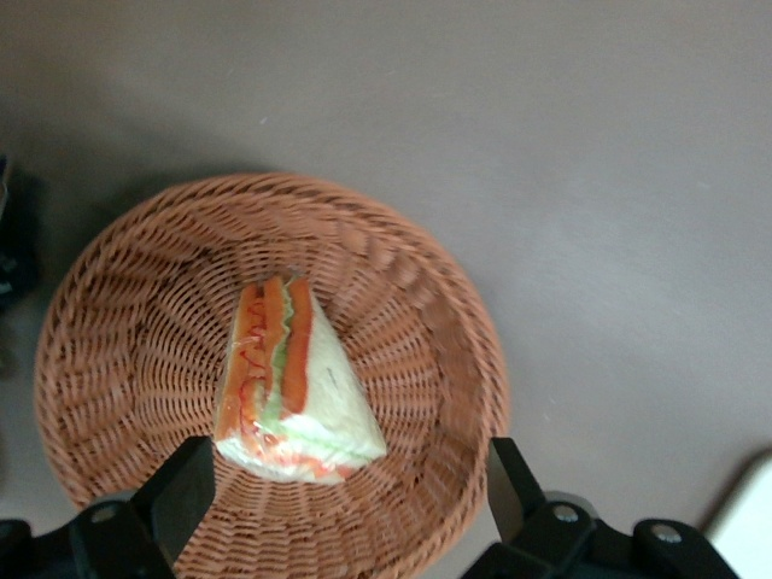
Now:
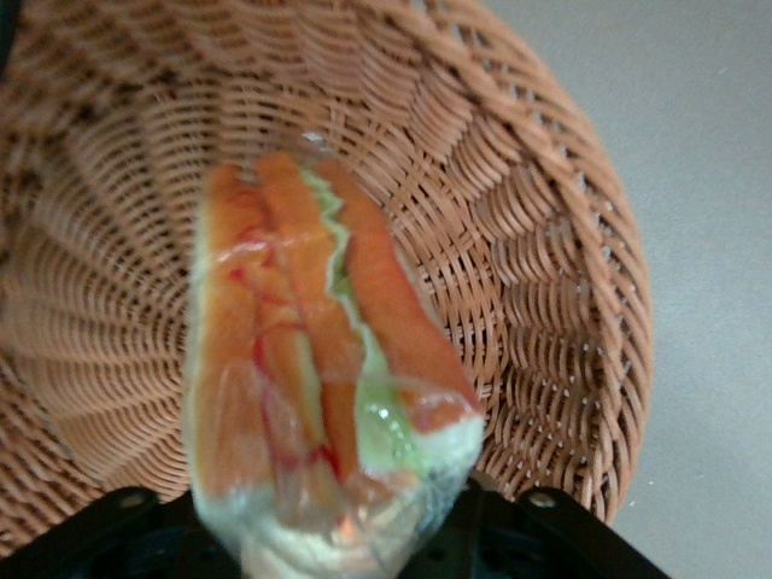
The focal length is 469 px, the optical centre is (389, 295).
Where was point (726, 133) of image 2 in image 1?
[510, 194]
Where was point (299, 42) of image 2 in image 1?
[273, 221]
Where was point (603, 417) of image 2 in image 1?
[479, 362]
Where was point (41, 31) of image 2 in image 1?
[147, 254]
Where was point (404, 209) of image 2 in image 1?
[350, 285]
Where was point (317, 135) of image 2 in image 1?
[293, 260]
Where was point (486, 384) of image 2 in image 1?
[429, 368]
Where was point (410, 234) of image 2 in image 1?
[358, 297]
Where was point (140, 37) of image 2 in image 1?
[190, 239]
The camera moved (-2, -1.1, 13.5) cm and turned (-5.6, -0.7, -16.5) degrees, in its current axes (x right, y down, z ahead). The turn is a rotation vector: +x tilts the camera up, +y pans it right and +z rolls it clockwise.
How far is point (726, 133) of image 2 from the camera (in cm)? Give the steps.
Match in image 1: (510, 194)
Lens distortion: small
With the camera's turn undone = (510, 194) rotated by (5.6, 0.7, 16.5) degrees = (550, 186)
Shift in x = 550 - 726 = -176 px
Pixels from centre = 550 - 389 = 161 px
Depth = (focal length × move right - pixels from centre × move ahead) / shift = (469 × (-2) - 161 × 13.5) / (-176) = (-938 - 2173.5) / (-176) = -3111.5 / (-176) = 17.7 cm
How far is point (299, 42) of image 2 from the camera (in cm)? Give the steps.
Match in image 1: (273, 221)
Lens distortion: small
With the camera's turn undone = (273, 221) rotated by (5.6, 0.7, 16.5) degrees = (309, 144)
Shift in y = 144 - 42 = 102 px
Pixels from centre = 144 - 295 = -151 px
Depth = (focal length × move down - pixels from centre × move ahead) / shift = (469 × (-1.1) - (-151) × 13.5) / 102 = (-515.9 - (-2038.5)) / 102 = 1522.6 / 102 = 14.9 cm
